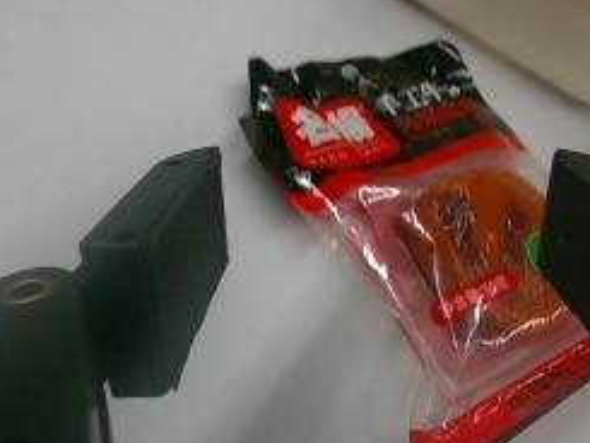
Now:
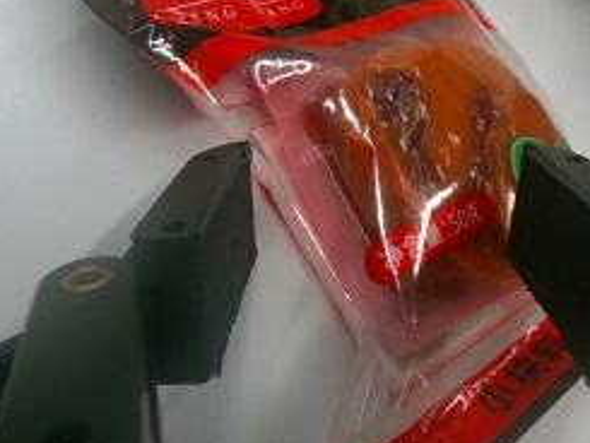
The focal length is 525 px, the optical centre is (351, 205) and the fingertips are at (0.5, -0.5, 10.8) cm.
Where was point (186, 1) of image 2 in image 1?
[316, 150]
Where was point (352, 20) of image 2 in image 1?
[421, 154]
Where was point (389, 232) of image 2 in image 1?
[444, 293]
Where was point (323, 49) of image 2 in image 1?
[402, 177]
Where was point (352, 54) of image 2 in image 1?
[422, 179]
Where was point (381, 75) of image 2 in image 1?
[443, 195]
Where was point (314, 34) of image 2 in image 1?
[395, 167]
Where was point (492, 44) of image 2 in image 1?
[523, 165]
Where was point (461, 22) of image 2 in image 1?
[499, 151]
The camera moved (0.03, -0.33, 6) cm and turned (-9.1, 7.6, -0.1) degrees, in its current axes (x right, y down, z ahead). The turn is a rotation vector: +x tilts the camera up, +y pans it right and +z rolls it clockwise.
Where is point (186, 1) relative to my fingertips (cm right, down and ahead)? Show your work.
In image 1: (316, 150)
Lens distortion: small
Without the rotation = (316, 150) rotated by (9.1, -7.6, 0.1) degrees = (243, 61)
Parallax in y = 61 - 1 = 60 px
Pixels from centre = 61 - 205 = -144 px
Depth = (focal length * move down - pixels from centre * move ahead) / parallax = (525 * (-0.33) - (-144) * 6) / 60 = (-173.25 - (-864)) / 60 = 690.75 / 60 = 11.5 cm
Right of the camera = (x - centre x) * depth / focal length = (186 - 351) * 11.5 / 525 = -3.6 cm
Down from the camera = (y - centre y) * depth / focal length = (1 - 205) * 11.5 / 525 = -4.5 cm
From the fingertips = (right, down, depth) - fingertips = (-3.6, -4.5, 11.5) - (0.5, -0.5, 10.8) = (-4.1, -4.0, 0.7) cm
Would closing now pinch that exact spot? no
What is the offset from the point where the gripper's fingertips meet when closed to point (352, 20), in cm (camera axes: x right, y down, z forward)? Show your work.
In image 1: (421, 154)
Lens distortion: small
Without the rotation = (421, 154) rotated by (9.1, -7.6, 0.1) degrees = (352, 69)
Parallax in y = 69 - 20 = 49 px
Pixels from centre = 69 - 205 = -136 px
Depth = (focal length * move down - pixels from centre * move ahead) / parallax = (525 * (-0.33) - (-136) * 6) / 49 = (-173.25 - (-816)) / 49 = 642.75 / 49 = 13.1 cm
Right of the camera = (x - centre x) * depth / focal length = (352 - 351) * 13.1 / 525 = 0.0 cm
Down from the camera = (y - centre y) * depth / focal length = (20 - 205) * 13.1 / 525 = -4.6 cm
From the fingertips = (right, down, depth) - fingertips = (0.0, -4.6, 13.1) - (0.5, -0.5, 10.8) = (-0.5, -4.1, 2.3) cm
Would closing now pinch that exact spot? no
